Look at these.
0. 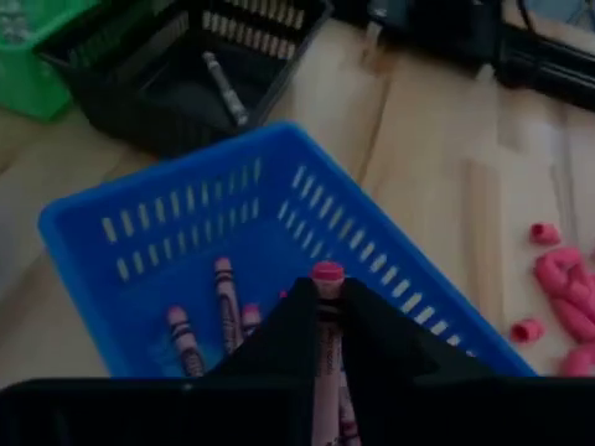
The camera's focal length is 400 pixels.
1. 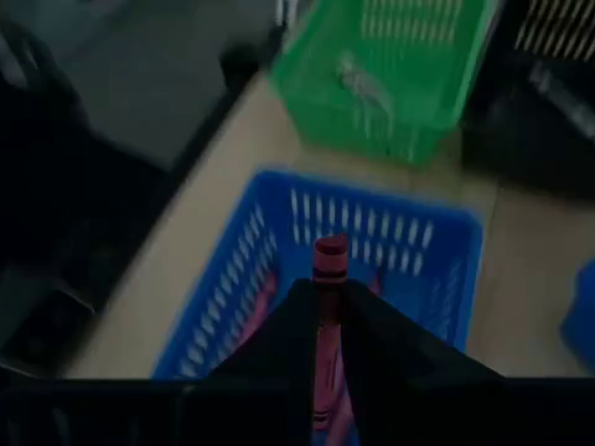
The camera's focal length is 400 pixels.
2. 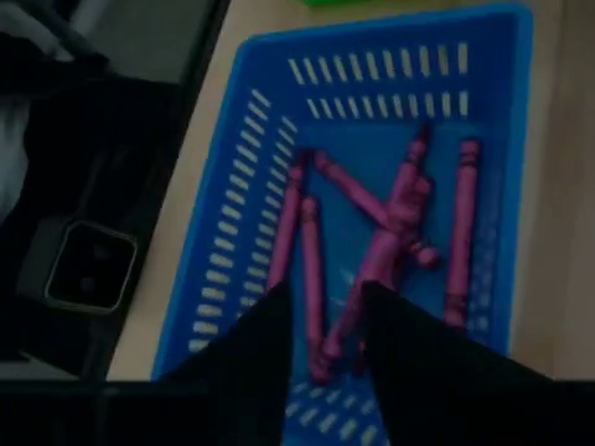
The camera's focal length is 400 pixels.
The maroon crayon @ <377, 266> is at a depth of 16.8 centimeters.
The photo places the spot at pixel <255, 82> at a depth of 18.2 centimeters.
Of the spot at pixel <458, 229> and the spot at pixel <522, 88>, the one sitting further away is the spot at pixel <458, 229>.
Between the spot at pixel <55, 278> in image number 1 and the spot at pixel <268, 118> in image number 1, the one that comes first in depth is the spot at pixel <55, 278> in image number 1.
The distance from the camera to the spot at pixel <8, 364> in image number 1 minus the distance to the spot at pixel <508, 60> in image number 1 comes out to -12.5 centimeters.
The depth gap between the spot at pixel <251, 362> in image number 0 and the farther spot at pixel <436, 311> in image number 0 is 9.4 centimeters.
